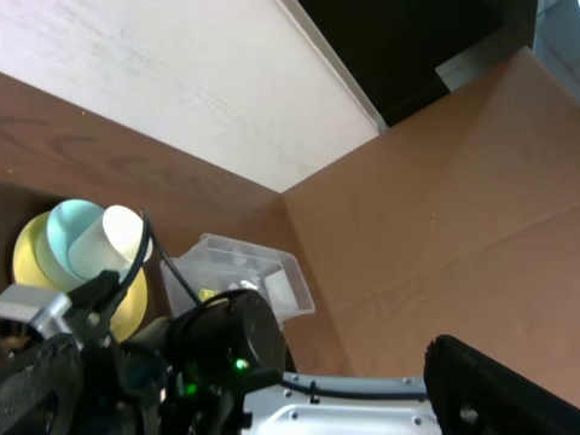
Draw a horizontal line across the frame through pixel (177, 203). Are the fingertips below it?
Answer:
yes
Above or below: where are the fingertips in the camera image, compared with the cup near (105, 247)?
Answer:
below
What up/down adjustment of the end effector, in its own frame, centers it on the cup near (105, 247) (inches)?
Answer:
6.1 inches down
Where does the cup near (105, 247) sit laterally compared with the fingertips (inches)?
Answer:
6.5 inches left
